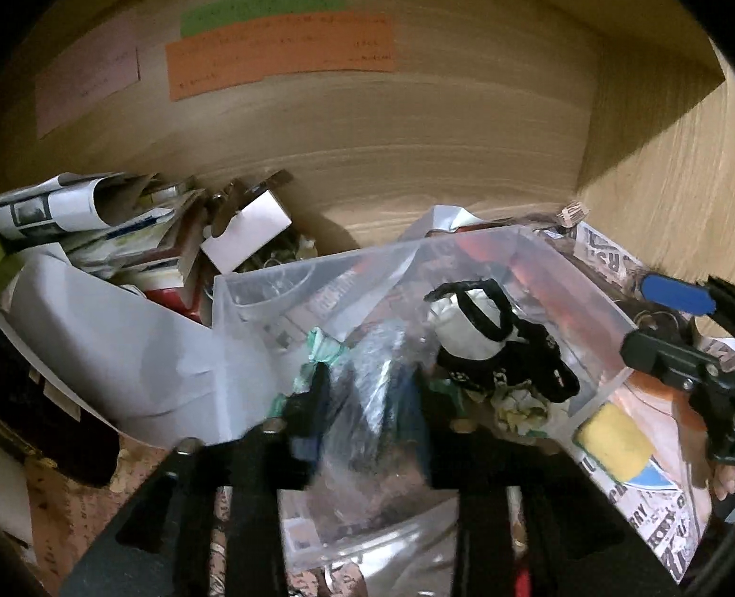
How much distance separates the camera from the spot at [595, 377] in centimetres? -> 19.3 centimeters.
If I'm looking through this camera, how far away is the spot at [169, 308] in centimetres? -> 18.7 centimeters.
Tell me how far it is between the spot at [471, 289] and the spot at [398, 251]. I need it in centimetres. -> 6.8 centimeters.
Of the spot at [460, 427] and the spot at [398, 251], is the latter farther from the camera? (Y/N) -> Y.
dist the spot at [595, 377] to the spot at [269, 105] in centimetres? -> 38.0 centimeters.
